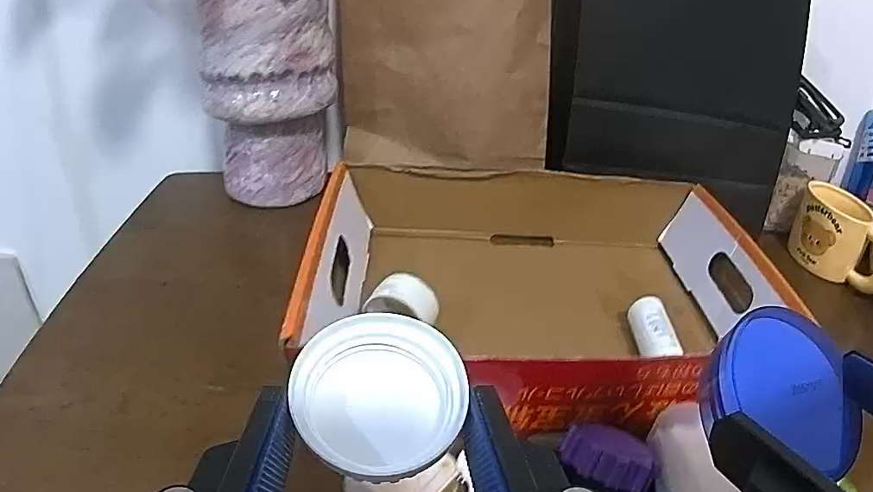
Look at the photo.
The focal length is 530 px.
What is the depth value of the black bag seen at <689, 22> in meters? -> approx. 0.379 meters
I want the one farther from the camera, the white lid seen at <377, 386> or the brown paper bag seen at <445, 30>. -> the brown paper bag
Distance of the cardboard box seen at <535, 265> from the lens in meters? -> approx. 0.430 meters
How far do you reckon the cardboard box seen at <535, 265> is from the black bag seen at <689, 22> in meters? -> approx. 0.265 meters
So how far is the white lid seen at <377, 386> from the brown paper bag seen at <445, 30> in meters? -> approx. 0.419 meters
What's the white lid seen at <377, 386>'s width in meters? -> approx. 0.040 meters
